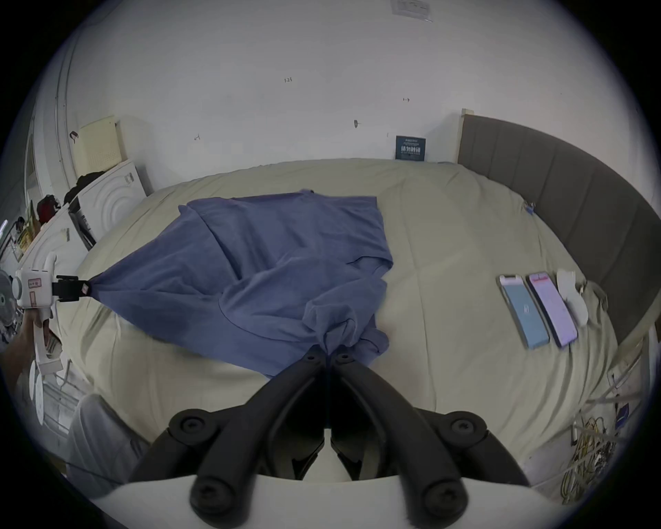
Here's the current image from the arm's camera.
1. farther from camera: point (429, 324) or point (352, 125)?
point (352, 125)
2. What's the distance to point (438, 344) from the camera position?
approximately 8.1 inches
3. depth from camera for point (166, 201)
approximately 28.0 inches
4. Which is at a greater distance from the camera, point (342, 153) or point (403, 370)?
point (342, 153)
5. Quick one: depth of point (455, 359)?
approximately 7.4 inches
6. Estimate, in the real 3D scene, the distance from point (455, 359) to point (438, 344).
approximately 1.2 inches
